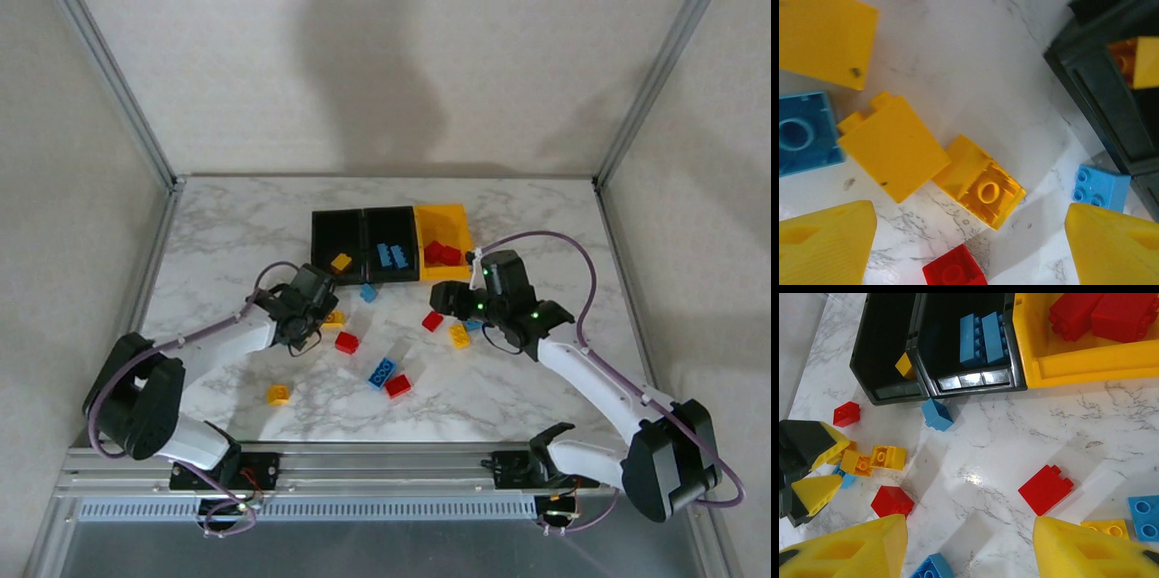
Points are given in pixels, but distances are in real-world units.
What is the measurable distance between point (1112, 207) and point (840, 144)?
0.183 meters

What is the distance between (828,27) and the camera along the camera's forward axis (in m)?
0.083

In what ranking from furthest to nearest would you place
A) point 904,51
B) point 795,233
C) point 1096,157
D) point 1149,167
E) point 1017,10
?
point 1096,157 > point 1149,167 > point 1017,10 > point 904,51 > point 795,233

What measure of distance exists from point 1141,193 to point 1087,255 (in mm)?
151

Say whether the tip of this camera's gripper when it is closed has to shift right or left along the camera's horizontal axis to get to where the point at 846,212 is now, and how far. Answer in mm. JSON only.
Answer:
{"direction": "left", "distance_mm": 43}

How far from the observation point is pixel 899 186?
103 mm

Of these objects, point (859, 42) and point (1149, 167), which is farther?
point (1149, 167)

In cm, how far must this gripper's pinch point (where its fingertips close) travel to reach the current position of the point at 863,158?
5.0

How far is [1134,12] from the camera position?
0.343 feet

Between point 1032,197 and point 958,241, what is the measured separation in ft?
0.214

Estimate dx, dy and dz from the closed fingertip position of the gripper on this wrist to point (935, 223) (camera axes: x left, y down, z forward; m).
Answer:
(0.022, 0.023, 0.055)

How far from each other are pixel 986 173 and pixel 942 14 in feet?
0.305

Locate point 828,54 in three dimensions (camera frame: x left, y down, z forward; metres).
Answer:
(0.051, -0.032, 0.084)

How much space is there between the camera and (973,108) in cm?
14.6

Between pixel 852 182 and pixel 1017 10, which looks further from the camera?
pixel 1017 10

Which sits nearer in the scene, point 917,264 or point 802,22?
point 802,22

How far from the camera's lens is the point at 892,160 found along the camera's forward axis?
3.94 inches

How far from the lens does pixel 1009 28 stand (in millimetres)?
145

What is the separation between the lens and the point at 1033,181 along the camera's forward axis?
177mm

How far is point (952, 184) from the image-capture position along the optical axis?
0.418ft

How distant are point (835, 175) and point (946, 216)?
0.071 metres

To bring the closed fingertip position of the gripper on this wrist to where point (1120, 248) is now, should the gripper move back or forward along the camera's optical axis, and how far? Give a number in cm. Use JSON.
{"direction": "back", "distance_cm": 3.4}

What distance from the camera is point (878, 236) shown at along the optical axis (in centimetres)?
13.6

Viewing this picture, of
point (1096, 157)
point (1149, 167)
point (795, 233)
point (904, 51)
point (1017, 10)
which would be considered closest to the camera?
point (795, 233)

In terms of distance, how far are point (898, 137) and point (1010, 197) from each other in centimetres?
8.0

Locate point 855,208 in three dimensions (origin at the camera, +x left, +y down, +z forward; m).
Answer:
(0.040, 0.024, 0.083)

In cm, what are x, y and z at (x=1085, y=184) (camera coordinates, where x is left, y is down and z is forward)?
(-9.5, 3.5, 18.7)
